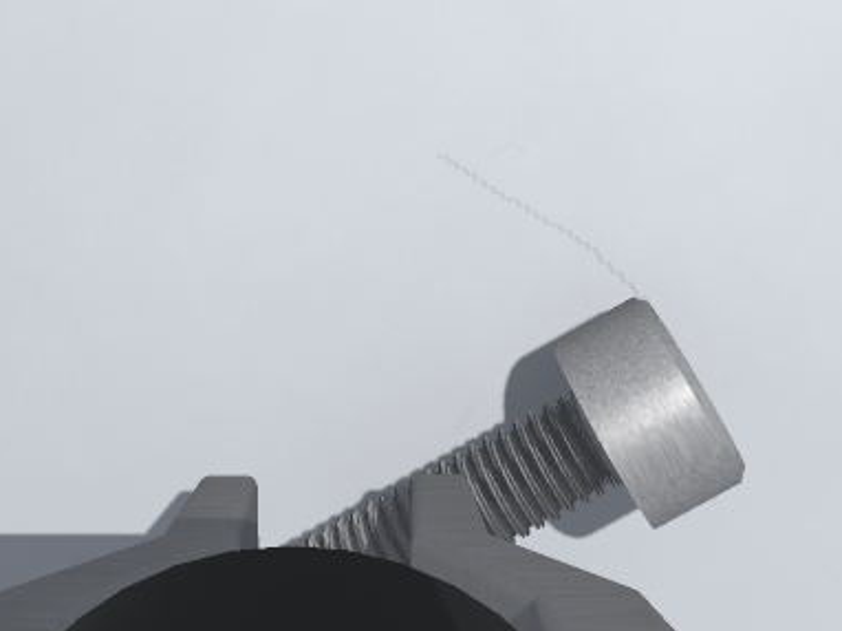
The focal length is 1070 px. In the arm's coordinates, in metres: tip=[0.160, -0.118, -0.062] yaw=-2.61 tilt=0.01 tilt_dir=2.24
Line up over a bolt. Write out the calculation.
Bolt: at (565, 451)
Spot straight below the gripper: (344, 456)
Offset right in the picture ≈ 0.033 m
Offset up in the picture ≈ 0.009 m
Picture right, in the arm's axes = (cos(yaw), sin(yaw)) = (cos(-2.61), sin(-2.61)) = (-0.862, -0.507)
Picture up, in the arm's axes = (-sin(yaw), cos(yaw)) = (0.507, -0.862)
Move = offset right × picture right + offset up × picture up = 0.033 × (-0.862, -0.507) + 0.009 × (0.507, -0.862) = (-0.024, -0.024) m
Target = tip + move = (0.160, -0.118) + (-0.024, -0.024) = (0.136, -0.142) m
Distance to move = √((-0.024)² + (-0.024)²) = 0.034 m
Lined up before moving (within 0.02 m)? 0.034 ≥ 0.02, so no
